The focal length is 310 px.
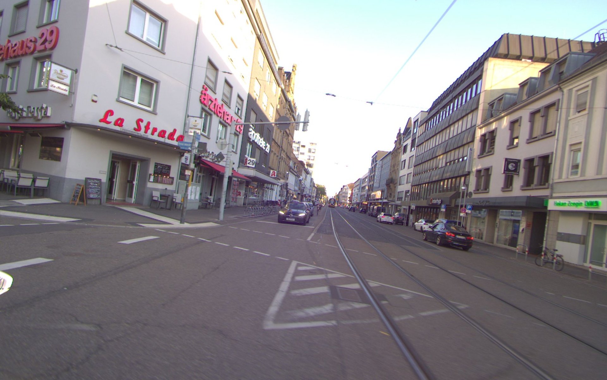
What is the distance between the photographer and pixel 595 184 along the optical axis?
1706 cm

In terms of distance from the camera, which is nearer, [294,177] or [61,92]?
[61,92]

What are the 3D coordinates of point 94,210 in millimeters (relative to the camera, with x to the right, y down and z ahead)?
(-8136, 424, 12052)

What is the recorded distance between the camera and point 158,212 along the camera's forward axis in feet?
47.6

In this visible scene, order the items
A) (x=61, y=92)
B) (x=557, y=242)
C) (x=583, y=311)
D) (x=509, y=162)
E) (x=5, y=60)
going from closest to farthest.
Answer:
(x=583, y=311) < (x=61, y=92) < (x=5, y=60) < (x=557, y=242) < (x=509, y=162)

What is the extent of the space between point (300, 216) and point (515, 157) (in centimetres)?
1750

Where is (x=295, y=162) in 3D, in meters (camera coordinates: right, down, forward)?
(-2.44, -8.63, 77.16)

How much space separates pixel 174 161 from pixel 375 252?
12342mm

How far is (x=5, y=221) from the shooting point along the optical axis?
7.72 metres

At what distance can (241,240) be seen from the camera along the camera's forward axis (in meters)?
9.85

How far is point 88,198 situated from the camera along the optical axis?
1357 cm

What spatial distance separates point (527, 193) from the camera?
75.0ft

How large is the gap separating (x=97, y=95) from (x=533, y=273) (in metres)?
19.2

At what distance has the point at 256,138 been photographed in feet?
110

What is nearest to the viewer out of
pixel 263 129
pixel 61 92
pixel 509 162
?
pixel 61 92

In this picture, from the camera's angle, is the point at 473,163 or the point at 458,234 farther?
the point at 473,163

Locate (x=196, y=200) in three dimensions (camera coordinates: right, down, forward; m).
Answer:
(-6.84, 0.13, 19.61)

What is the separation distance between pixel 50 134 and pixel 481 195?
32.5 meters

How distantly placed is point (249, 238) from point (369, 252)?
4172mm

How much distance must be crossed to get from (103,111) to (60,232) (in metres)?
8.75

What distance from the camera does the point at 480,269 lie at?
10.5 metres

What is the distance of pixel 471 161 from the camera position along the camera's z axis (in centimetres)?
3244
